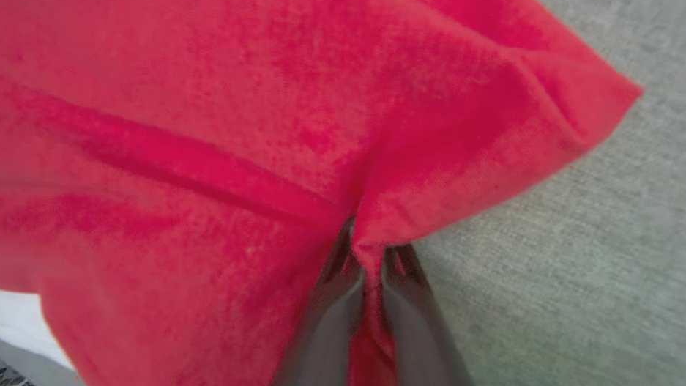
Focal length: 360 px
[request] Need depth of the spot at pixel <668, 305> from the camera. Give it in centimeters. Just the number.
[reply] 7.7
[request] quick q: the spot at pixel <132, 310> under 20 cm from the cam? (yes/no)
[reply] Yes.
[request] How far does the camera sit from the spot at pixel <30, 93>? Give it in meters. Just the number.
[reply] 0.115
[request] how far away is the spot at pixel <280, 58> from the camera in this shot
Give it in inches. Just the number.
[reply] 3.6
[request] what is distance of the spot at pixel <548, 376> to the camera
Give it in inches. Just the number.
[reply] 3.4
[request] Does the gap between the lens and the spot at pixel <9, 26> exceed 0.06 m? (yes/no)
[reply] Yes.
